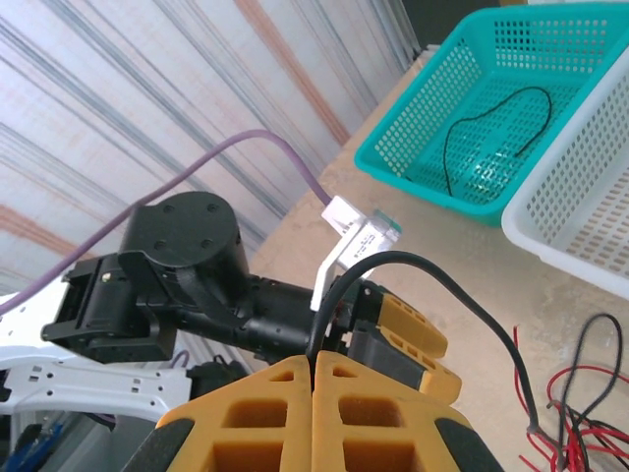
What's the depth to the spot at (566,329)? ~0.440 metres
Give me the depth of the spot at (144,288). ~0.252 metres
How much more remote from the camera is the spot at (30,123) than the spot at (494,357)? ~0.100 metres
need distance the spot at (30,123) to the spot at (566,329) ~0.768 metres
